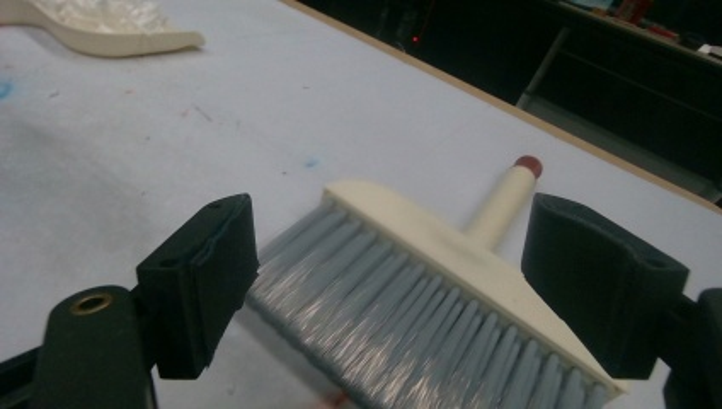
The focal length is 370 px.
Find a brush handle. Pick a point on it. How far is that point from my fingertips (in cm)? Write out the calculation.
Where the fingertips would meet: pixel (389, 225), depth ≈ 11.2 cm
Brush handle: pixel (513, 191), depth ≈ 25.1 cm
Ahead = object depth − fingertip depth = 25.1 − 11.2 = 13.9 cm
Right of the fingertips ≈ 9.5 cm
Down from the fingertips ≈ -1.5 cm
Distance = √(ahead² + right² + down²) = √(13.9² + 9.5² + (-1.5)²) = 16.9 cm
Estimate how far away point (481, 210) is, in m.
0.235
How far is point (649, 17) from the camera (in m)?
1.264
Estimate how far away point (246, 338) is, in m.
0.147
